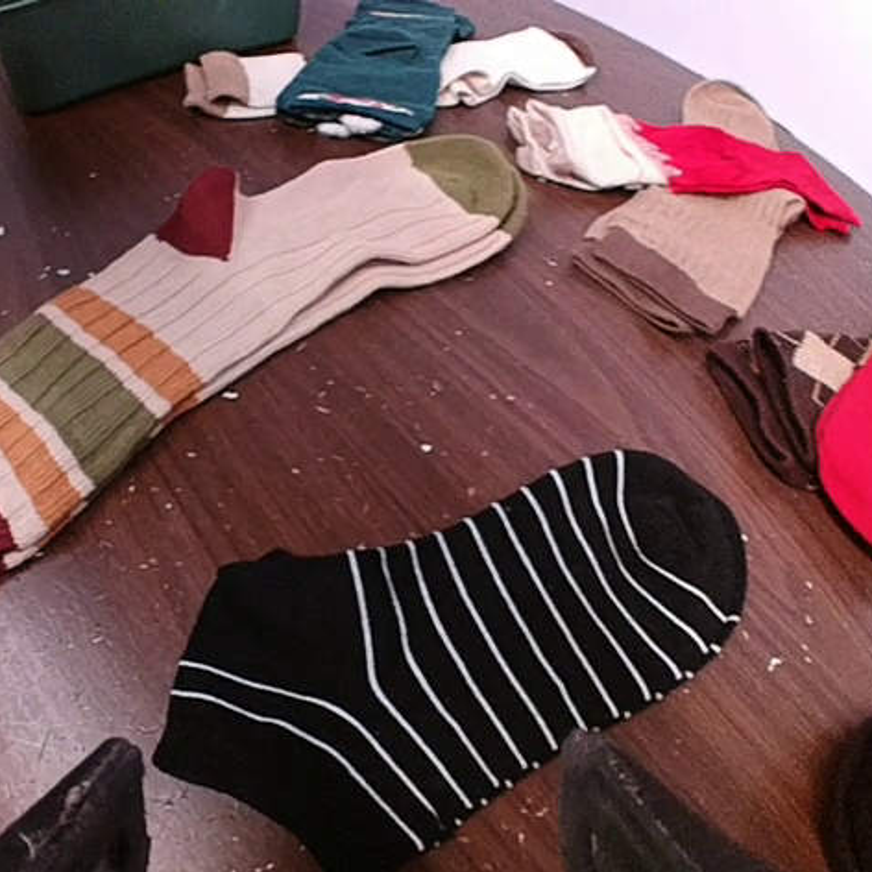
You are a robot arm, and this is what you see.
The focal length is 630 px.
What distance lies between the black-and-white striped sock and the tips of the gripper? Give it in centimetres. Format: JSON
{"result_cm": 8.9}

